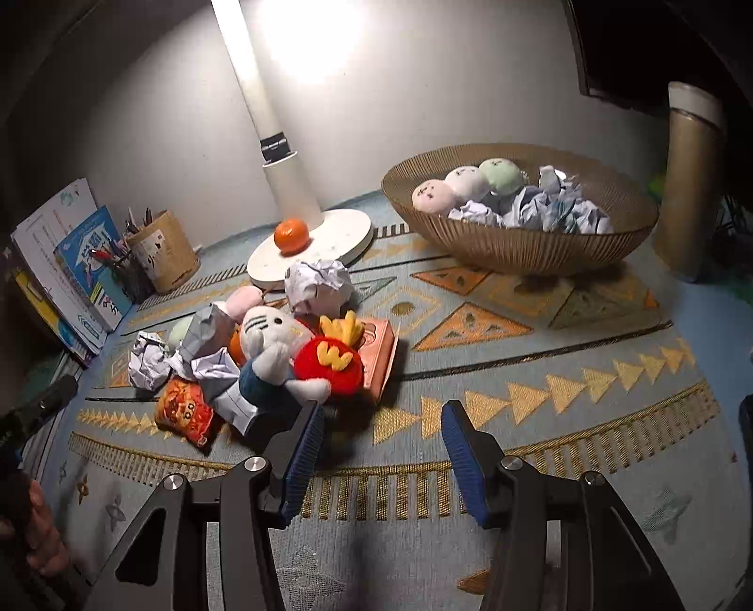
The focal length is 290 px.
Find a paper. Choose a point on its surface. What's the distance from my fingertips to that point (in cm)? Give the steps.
Where the fingertips would meet: pixel (382, 413), depth ~ 12.9 cm
Paper: pixel (317, 289), depth ~ 20.0 cm
Ahead = object depth - fingertip depth = 20.0 - 12.9 = 7.1 cm
Right of the fingertips ~ -4.5 cm
Down from the fingertips ~ -6.8 cm
Distance = sqrt(ahead**2 + right**2 + down**2) = sqrt(7.1**2 + (-4.5)**2 + (-6.8)**2) = 10.8 cm
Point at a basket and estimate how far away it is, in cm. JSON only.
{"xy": [508, 251], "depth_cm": 16.4}
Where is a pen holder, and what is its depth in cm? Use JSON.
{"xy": [160, 246], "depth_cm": 33.7}
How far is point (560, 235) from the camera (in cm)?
13.2
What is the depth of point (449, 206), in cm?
22.7
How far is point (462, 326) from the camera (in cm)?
20.2
